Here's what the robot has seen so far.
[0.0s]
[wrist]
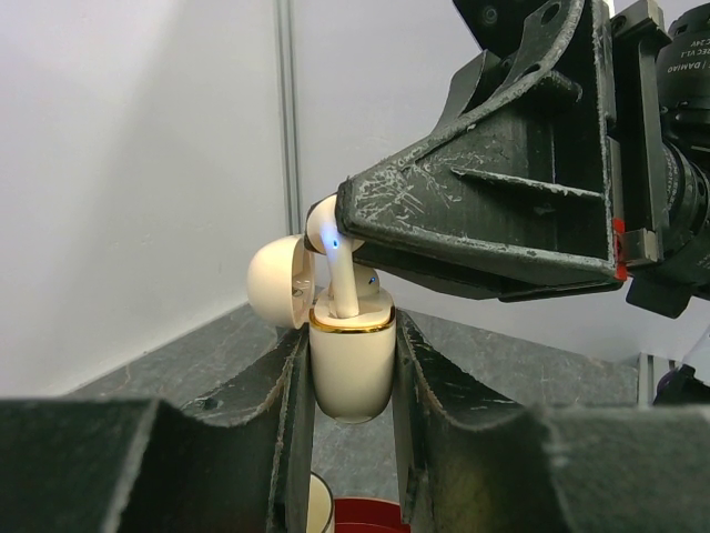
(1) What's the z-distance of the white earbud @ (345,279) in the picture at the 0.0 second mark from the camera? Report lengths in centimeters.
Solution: 10.9 centimetres
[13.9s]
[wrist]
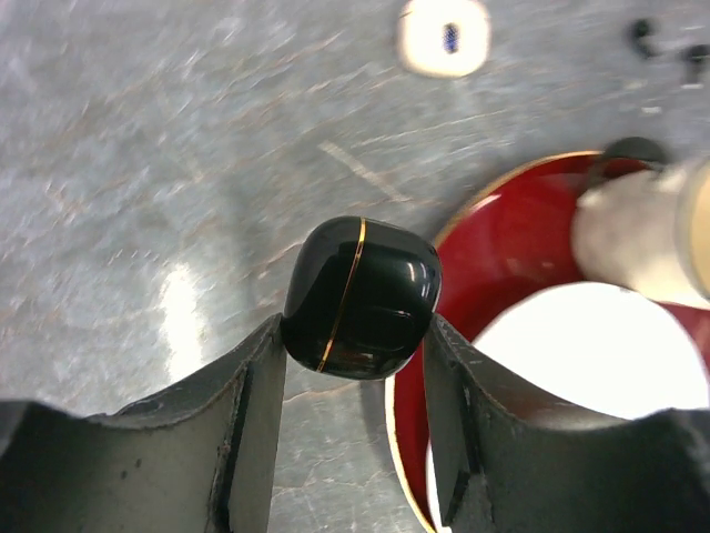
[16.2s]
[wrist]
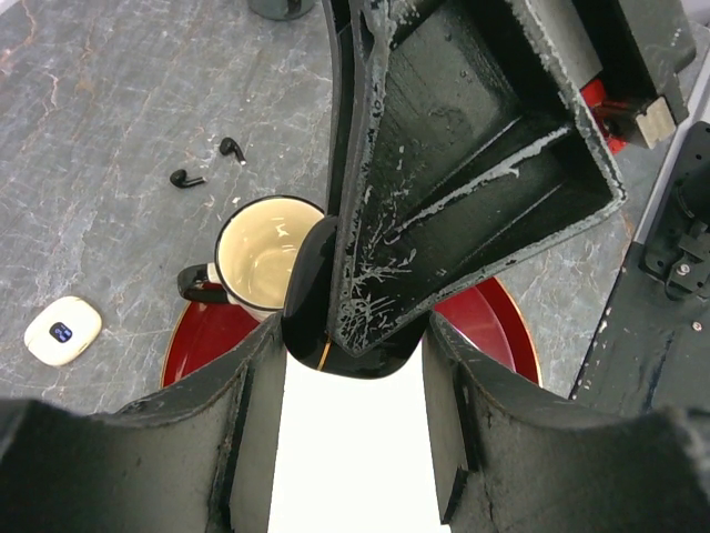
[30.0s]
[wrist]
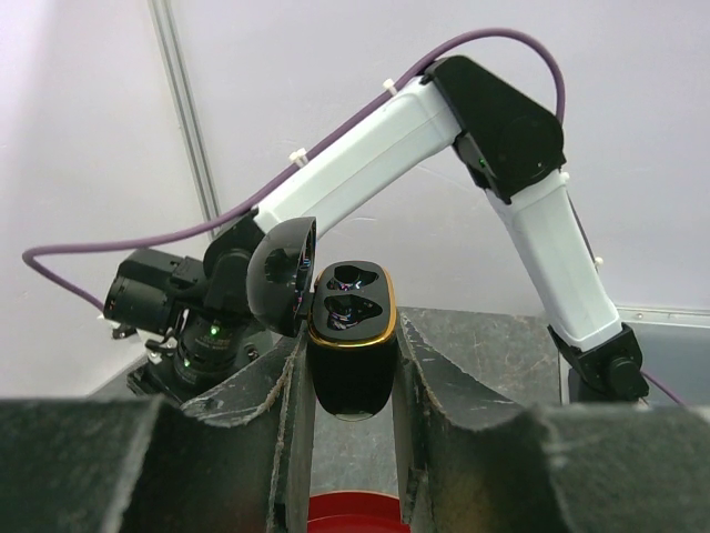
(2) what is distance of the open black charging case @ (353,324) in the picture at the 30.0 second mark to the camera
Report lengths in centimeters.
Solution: 11.5 centimetres
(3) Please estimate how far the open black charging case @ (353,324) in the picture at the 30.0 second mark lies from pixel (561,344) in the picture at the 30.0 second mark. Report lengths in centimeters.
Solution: 43.7 centimetres
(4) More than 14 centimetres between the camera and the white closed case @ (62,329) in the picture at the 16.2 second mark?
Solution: yes
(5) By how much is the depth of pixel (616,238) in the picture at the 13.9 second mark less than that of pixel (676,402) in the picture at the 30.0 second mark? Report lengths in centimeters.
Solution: 28.7 centimetres
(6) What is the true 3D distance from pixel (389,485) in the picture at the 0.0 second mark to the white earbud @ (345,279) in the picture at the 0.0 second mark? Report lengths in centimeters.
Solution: 43.8 centimetres
